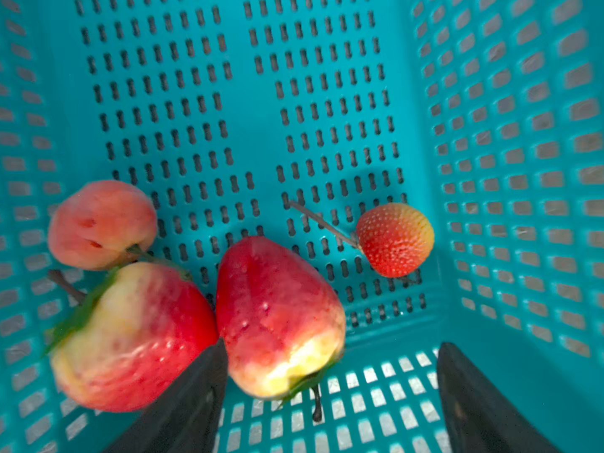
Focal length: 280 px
- the small dotted strawberry left-right relation to gripper: Right.
- the red pear-shaped fruit left-right relation to gripper: Left.
- depth of the red pear-shaped fruit: 12.6cm.
- the small dotted strawberry approach depth from fingertips: 5.7cm.
- the small dotted strawberry vert. offset from the gripper's centerline, wrist cam: Up by 0.8cm.
